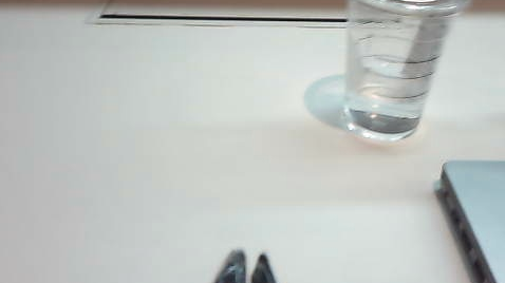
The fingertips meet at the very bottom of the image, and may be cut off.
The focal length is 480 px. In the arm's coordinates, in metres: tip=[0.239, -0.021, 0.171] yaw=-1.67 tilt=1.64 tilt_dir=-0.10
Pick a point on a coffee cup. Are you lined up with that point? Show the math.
Coffee cup: at (400, 52)
Spot straight below the gripper: below the image
Offset right in the image ≈ 0.087 m
Offset up in the image ≈ 0.261 m
Image right, in the arm's axes = (cos(yaw), sin(yaw)) = (cos(-1.67), sin(-1.67)) = (-0.099, -0.995)
Image up, in the arm's axes = (-sin(yaw), cos(yaw)) = (0.995, -0.099)
Move = offset right × image right + offset up × image up = 0.087 × (-0.099, -0.995) + 0.261 × (0.995, -0.099) = (0.251, -0.112) m
New position = tip + move = (0.239, -0.021) + (0.251, -0.112) = (0.490, -0.133) m
Distance to move = √(0.251² + (-0.112)²) = 0.275 m
Lined up (within 0.02 m)? 0.275 ≥ 0.02, so no
